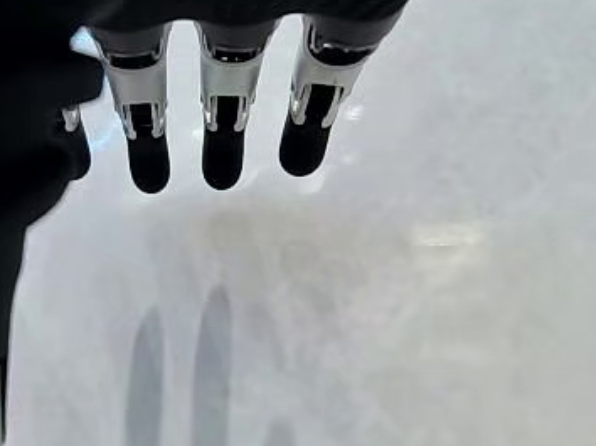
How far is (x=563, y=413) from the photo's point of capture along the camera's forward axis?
9.08 inches

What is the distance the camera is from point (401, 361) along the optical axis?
0.24m

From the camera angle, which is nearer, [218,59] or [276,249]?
[218,59]

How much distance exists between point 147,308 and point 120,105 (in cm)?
11.8

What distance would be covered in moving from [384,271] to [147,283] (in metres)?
0.11

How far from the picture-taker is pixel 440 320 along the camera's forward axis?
24.0 cm

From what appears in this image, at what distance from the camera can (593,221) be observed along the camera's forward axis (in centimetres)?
24.5

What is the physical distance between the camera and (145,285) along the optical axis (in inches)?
9.89

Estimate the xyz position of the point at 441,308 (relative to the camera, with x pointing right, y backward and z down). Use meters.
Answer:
(0.059, -0.241, 0.037)

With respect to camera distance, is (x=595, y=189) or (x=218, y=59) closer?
(x=218, y=59)

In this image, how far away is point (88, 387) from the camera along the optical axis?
243 mm

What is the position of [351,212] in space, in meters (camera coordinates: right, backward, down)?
(0.022, -0.252, -0.004)

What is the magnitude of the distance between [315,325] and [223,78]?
12.6cm

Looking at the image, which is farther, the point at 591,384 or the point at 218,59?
the point at 591,384

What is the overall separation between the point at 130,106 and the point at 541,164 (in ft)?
0.56

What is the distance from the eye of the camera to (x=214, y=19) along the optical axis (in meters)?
0.10

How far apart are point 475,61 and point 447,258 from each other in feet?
0.28

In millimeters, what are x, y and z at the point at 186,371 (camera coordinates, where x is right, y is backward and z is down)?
(-52, -242, 70)

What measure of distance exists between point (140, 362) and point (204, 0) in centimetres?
19.3

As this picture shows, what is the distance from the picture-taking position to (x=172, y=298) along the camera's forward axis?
24.9 cm

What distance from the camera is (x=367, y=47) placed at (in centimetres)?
14.8
